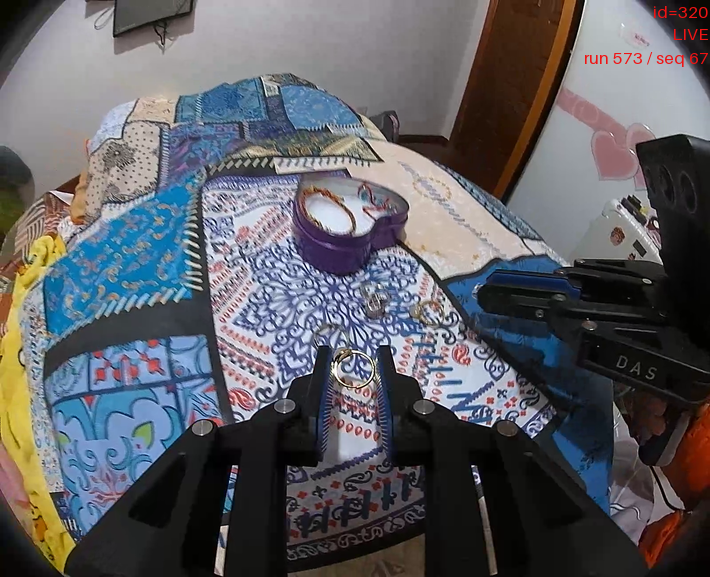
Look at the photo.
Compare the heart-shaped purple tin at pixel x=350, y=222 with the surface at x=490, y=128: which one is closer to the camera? The heart-shaped purple tin at pixel x=350, y=222
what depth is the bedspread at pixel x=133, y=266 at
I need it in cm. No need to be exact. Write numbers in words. Eighteen centimetres
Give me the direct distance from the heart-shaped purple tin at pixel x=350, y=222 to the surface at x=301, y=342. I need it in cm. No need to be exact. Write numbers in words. Ten centimetres
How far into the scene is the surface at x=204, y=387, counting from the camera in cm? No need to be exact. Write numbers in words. Thirteen centimetres
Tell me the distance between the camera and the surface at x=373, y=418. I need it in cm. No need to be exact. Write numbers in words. Fourteen centimetres
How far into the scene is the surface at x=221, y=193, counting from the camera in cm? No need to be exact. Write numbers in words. Twenty-three centimetres
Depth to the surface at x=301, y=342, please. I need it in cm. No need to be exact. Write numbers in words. Sixteen centimetres
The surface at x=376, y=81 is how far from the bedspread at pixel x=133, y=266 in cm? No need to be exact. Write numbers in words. One hundred eighty centimetres
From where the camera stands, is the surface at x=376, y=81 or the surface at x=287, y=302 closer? The surface at x=287, y=302
